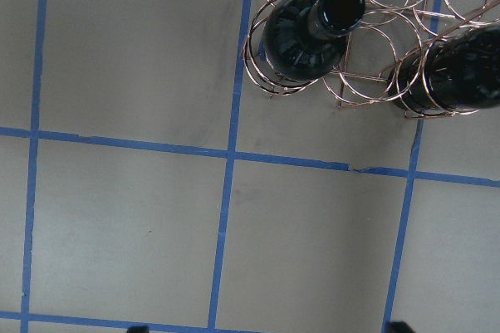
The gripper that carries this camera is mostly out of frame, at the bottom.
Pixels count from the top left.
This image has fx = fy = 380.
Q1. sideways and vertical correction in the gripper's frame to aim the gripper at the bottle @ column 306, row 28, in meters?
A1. right by 0.037 meters and up by 0.161 meters

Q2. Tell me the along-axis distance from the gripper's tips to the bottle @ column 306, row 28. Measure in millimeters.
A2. 123 millimeters

